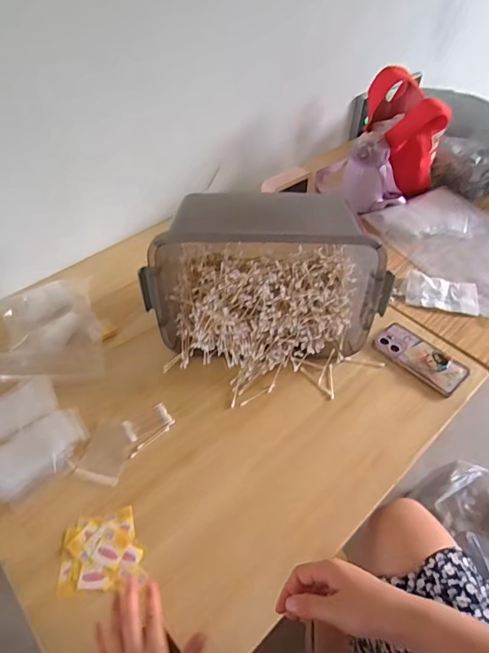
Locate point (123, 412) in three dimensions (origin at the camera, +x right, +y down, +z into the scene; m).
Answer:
(-0.199, 0.142, 0.692)

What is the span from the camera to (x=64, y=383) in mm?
712

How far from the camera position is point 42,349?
28.61 inches

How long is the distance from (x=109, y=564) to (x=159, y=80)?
1103 millimetres

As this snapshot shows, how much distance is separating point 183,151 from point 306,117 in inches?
15.14

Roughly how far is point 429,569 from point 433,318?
46.9cm

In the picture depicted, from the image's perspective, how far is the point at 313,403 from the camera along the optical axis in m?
0.705

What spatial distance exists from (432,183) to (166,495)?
40.82 inches

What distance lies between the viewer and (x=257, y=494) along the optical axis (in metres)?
0.666

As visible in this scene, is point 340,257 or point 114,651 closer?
point 114,651

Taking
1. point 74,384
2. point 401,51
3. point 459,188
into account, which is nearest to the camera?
point 74,384

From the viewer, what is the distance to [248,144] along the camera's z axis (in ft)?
3.746

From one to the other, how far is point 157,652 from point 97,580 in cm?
13.6

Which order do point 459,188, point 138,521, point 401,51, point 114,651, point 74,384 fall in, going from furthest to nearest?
point 401,51 → point 459,188 → point 74,384 → point 138,521 → point 114,651

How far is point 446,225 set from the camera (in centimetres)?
103.4

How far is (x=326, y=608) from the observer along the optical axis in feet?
1.341

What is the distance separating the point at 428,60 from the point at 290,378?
4.887 ft

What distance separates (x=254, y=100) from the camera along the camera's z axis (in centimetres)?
110.0

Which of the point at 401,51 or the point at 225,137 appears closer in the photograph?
the point at 225,137

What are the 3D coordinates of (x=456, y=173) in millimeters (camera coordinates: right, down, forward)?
(552, -399, 1105)

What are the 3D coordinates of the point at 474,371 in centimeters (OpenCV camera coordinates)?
(40.5, 7.9, 74.5)

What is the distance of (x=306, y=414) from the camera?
2.293 feet

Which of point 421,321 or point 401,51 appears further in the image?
point 401,51
